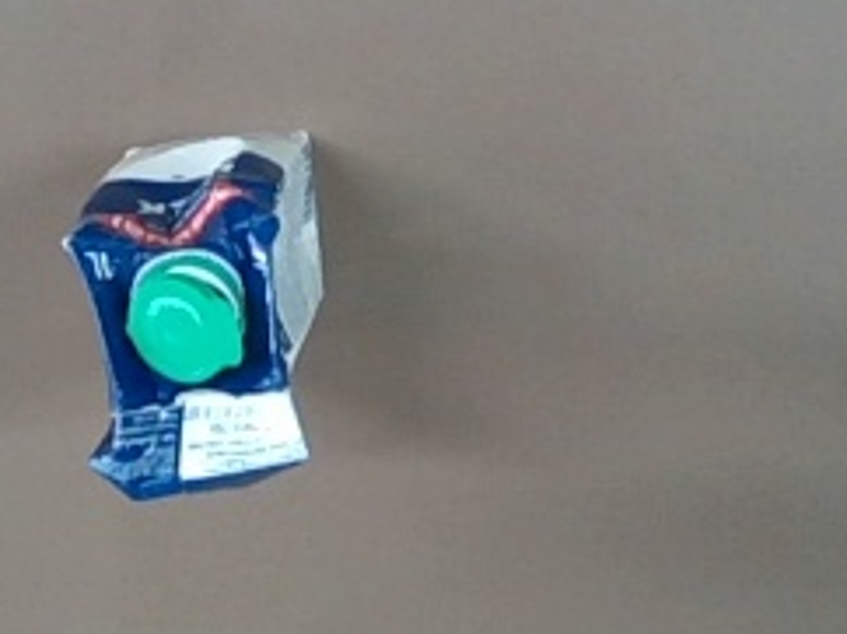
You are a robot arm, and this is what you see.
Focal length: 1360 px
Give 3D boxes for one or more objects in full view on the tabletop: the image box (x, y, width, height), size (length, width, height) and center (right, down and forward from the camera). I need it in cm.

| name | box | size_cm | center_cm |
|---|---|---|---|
| blue and white carton | [66, 133, 256, 368] | [8.0, 6.0, 20.8] | [-6.5, -2.0, 44.8] |

